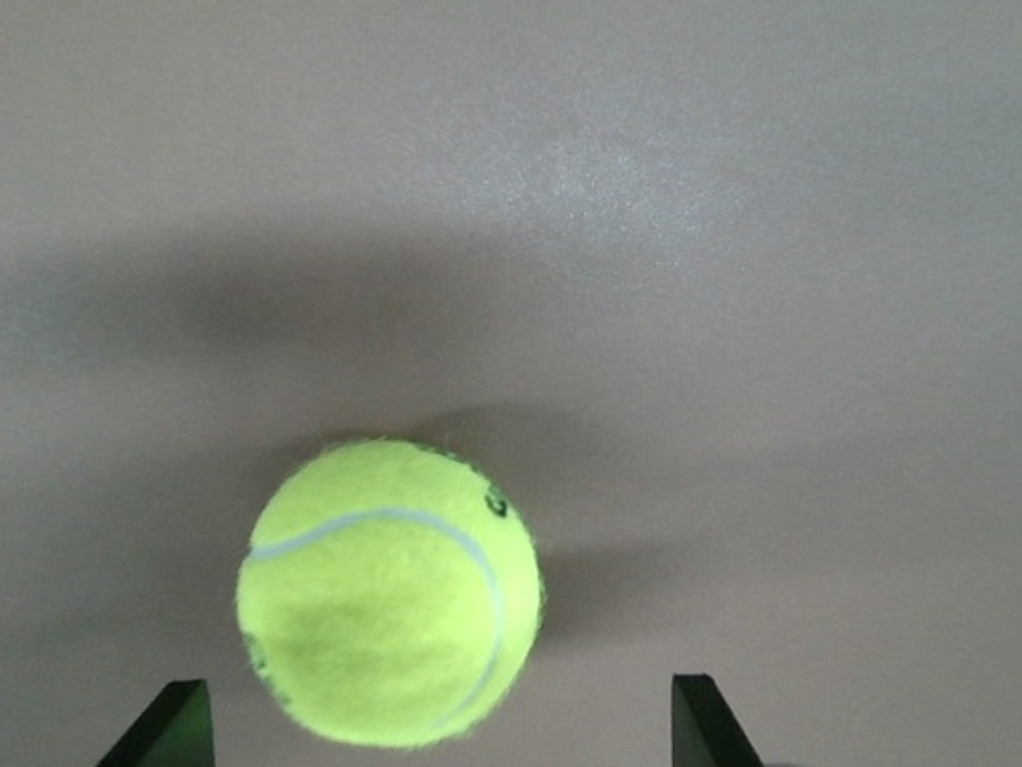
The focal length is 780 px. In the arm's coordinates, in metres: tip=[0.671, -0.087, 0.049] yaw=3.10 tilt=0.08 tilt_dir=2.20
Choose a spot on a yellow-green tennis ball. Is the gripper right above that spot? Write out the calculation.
Yellow-green tennis ball: at (394, 590)
Where the gripper would land: (442, 691)
Offset right in the image ≈ -0.008 m
Offset up in the image ≈ 0.026 m
Image right, in the arm's axes = (cos(yaw), sin(yaw)) = (cos(3.10), sin(3.10)) = (-0.999, 0.042)
Image up, in the arm's axes = (-sin(yaw), cos(yaw)) = (-0.042, -0.999)
Move = offset right · image right + offset up · image up = -0.008 · (-0.999, 0.042) + 0.026 · (-0.042, -0.999) = (0.007, -0.026) m
New position = tip + move = (0.671, -0.087) + (0.007, -0.026) = (0.678, -0.113) m
Length of the move = √(0.007² + (-0.026)²) = 0.027 m
Lined up (within 0.02 m)? 0.027 ≥ 0.02, so no
